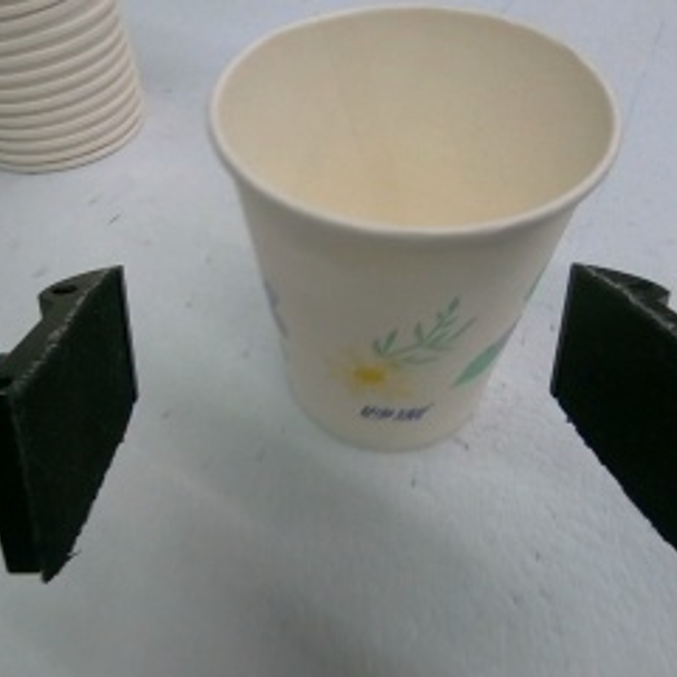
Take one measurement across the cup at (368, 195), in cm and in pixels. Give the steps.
Actual span ≈ 6.4 cm
Edge pixels: (213, 108), (531, 286)
Span in pixels = √((531 - 213)² + (286 - 108)²) = 364 px
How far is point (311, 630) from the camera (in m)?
0.13
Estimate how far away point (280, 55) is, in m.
0.12
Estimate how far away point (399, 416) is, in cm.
13.6
